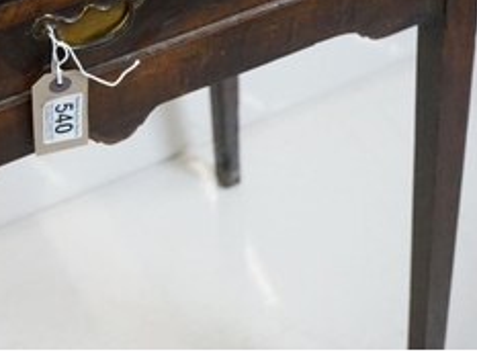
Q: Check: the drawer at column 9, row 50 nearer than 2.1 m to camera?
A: yes
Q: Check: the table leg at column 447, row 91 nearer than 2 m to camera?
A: yes
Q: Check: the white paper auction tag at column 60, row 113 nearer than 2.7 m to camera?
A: yes
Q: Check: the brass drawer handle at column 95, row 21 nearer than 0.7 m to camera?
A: no
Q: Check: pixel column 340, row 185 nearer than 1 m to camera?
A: no
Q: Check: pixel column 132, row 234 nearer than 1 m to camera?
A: no
